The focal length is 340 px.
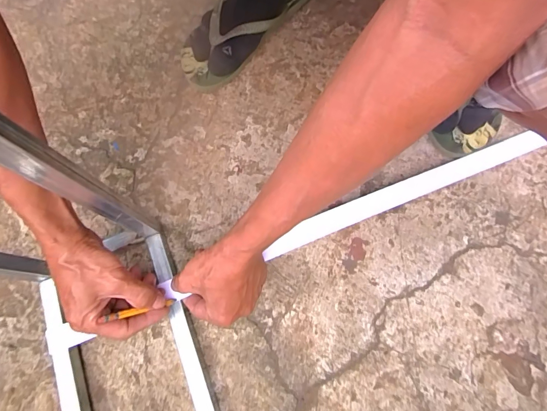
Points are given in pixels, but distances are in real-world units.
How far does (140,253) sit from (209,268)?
16.5cm

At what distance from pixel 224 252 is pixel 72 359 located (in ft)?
0.785

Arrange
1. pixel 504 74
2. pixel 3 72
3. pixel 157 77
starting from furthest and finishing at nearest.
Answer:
pixel 157 77 → pixel 3 72 → pixel 504 74

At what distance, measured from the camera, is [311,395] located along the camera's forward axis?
0.400 metres

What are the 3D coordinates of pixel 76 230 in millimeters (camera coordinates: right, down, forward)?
(-193, 24, 339)

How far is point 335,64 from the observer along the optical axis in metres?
0.517

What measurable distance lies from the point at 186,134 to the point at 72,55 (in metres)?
0.247

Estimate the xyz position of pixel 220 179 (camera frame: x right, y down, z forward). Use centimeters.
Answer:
(-7.5, -3.8, 47.9)

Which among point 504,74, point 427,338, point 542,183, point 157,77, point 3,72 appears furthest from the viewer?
point 157,77

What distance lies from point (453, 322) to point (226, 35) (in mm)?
485

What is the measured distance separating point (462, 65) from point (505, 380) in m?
0.383

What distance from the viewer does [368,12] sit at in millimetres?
541

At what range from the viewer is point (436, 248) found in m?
0.436

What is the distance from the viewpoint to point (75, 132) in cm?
50.9

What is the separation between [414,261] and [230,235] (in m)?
0.247

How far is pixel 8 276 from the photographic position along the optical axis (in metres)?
0.458

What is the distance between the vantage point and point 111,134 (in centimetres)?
50.6

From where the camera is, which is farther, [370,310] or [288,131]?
[288,131]

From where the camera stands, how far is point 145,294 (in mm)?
362

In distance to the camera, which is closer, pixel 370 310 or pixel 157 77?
pixel 370 310

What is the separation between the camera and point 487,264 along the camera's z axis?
427mm

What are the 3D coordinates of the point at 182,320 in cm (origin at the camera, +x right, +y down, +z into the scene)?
(-10.7, 13.4, 41.3)

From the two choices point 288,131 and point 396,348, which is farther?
point 288,131
